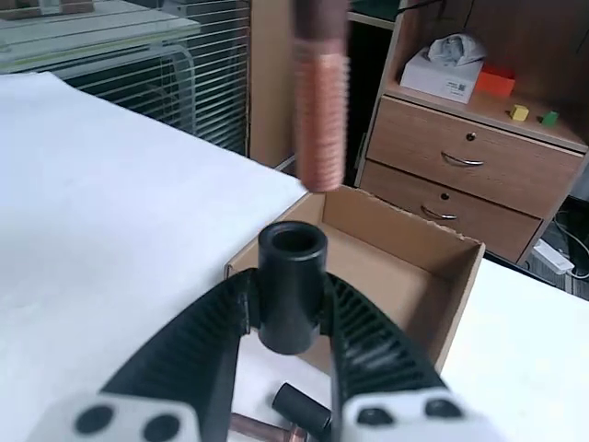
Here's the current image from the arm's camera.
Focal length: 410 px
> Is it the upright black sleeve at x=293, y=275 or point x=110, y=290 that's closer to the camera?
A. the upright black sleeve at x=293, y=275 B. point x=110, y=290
A
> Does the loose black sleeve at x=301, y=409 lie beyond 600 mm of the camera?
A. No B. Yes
A
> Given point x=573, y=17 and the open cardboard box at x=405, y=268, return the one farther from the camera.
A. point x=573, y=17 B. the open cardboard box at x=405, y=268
A
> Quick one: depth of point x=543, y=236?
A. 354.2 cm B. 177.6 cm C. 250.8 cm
B
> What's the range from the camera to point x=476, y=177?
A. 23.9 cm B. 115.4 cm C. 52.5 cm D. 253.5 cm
B
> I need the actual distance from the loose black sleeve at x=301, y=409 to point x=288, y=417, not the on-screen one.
1.0 cm
